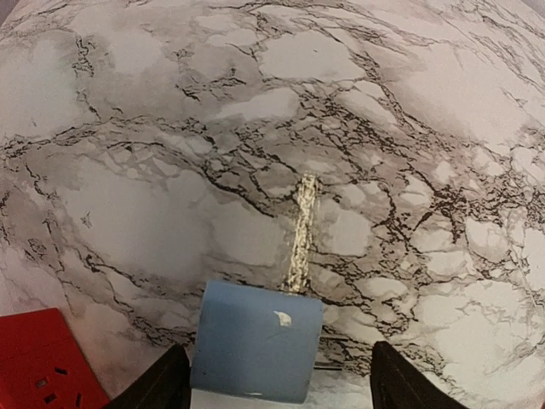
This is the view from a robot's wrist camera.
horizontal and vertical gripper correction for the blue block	Left 0.7cm, then up 1.3cm.
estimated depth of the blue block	8.9cm.
